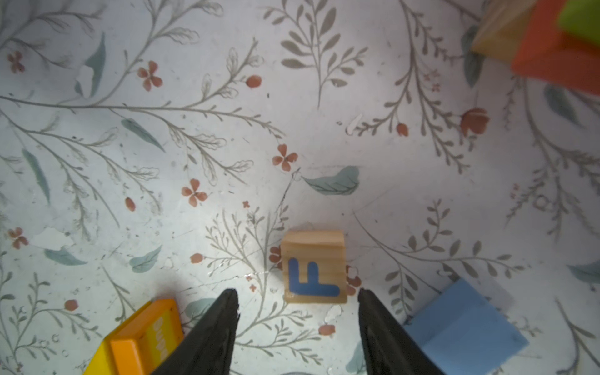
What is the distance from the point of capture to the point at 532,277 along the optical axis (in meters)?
0.099

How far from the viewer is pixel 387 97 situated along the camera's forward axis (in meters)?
0.098

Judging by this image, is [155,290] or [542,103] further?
[155,290]

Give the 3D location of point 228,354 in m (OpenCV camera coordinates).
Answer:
(-0.028, 0.065, 0.084)

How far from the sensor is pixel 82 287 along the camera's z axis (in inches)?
5.40

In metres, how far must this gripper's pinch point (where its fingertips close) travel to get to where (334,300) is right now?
0.019

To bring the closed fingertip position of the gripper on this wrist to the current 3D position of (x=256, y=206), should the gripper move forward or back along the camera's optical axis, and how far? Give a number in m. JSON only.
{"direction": "forward", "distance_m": 0.019}

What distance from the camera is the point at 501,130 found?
0.093 metres

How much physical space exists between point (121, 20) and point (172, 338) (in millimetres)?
167

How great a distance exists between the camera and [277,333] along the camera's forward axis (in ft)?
0.399

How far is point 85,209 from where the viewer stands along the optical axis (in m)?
0.129

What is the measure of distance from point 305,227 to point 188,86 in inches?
3.67

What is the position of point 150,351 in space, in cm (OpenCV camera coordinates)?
(-7.7, 8.2, 10.8)

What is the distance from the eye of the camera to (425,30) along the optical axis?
92mm

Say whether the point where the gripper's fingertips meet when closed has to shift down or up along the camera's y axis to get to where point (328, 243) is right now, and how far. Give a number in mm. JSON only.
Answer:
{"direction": "up", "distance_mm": 24}

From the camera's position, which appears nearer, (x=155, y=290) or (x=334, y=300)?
(x=334, y=300)

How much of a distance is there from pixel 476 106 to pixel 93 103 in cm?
19.8

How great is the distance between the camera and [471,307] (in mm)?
91

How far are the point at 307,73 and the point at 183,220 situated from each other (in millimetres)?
101

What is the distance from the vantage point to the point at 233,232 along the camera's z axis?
0.385 ft

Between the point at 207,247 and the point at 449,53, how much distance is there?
151 millimetres

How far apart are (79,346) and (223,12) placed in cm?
22.0

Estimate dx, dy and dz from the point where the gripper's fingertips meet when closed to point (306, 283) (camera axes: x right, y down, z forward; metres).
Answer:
(0.005, -0.006, 0.005)

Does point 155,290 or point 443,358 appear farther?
point 155,290

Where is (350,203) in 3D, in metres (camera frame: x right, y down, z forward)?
(0.026, 0.010, 0.107)
